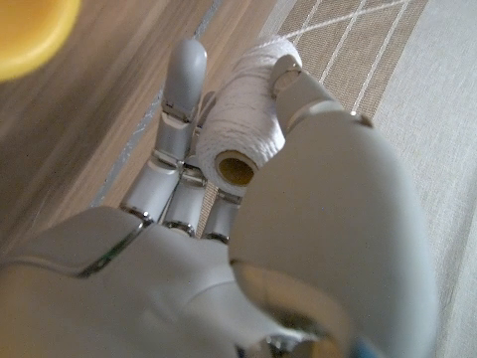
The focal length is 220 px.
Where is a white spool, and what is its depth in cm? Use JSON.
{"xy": [241, 139], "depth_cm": 10.1}
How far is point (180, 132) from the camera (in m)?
0.108
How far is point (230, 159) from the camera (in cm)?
11.4
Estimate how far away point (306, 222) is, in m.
0.054
